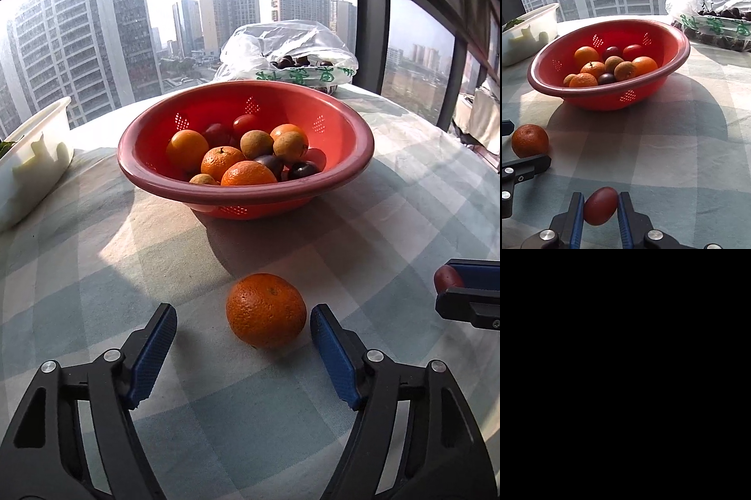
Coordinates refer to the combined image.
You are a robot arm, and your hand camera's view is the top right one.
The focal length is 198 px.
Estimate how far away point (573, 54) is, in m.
0.273
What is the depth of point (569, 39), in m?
0.265
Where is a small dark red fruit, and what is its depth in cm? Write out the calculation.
Position in the image: (600, 205)
Endpoints: (590, 195), (611, 216)
Apparent size = √((611 − 590)² + (216 − 195)²) = 30 px
Actual size ≈ 1.9 cm
Distance = focal length × actual size ÷ apparent size = 198 × 1.9 ÷ 30 = 12.5 cm
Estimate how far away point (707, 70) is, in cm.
23.1
